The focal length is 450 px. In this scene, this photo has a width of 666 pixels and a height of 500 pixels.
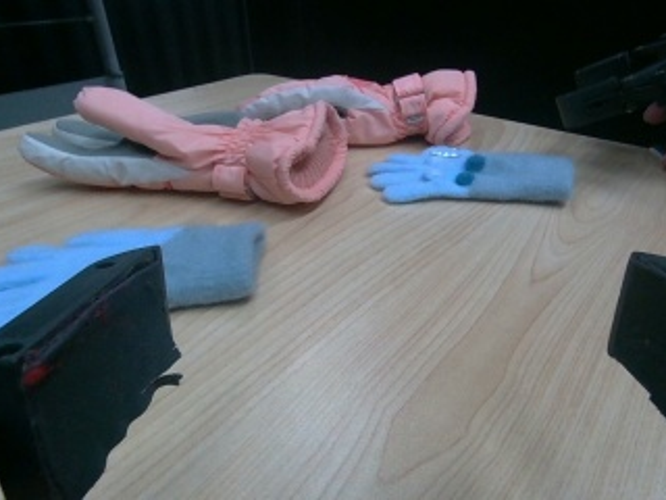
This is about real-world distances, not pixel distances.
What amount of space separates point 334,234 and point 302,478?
0.145 m

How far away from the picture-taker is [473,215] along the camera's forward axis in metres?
0.273

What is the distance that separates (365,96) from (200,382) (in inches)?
10.34

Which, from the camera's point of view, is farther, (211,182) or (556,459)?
(211,182)

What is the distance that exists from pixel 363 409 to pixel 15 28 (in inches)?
42.35

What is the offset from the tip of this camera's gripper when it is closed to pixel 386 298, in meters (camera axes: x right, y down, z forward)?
(0.011, 0.015, 0.094)

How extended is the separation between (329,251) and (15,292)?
0.488 feet

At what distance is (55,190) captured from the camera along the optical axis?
316 mm

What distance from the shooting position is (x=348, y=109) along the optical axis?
0.354 meters

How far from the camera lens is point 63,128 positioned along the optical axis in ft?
1.056

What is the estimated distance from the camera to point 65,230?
26.7 centimetres

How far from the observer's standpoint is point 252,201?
29.4 centimetres

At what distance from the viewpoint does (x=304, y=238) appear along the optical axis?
10.00 inches

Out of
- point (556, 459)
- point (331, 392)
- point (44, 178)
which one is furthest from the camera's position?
point (44, 178)

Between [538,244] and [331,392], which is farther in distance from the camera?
[538,244]

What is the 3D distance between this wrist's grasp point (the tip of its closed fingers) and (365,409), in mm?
65

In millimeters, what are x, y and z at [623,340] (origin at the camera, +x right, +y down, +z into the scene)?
(56, 17, 84)

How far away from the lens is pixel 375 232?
0.847ft

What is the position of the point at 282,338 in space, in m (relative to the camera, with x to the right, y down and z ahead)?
(-0.021, 0.036, 0.187)

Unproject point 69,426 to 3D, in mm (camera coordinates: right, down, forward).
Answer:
(-37, 25, 65)

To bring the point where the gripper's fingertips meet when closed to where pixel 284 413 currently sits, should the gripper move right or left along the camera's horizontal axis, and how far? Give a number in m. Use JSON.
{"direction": "left", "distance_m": 0.030}

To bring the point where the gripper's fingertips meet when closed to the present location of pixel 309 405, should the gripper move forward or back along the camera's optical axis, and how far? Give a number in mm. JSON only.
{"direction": "forward", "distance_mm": 46}

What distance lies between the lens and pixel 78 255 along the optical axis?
9.18 inches

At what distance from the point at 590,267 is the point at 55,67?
3.526 ft

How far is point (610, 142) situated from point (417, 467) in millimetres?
356

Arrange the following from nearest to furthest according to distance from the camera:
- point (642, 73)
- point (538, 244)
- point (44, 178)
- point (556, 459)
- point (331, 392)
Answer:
1. point (556, 459)
2. point (331, 392)
3. point (538, 244)
4. point (642, 73)
5. point (44, 178)

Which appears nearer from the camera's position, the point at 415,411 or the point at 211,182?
the point at 415,411
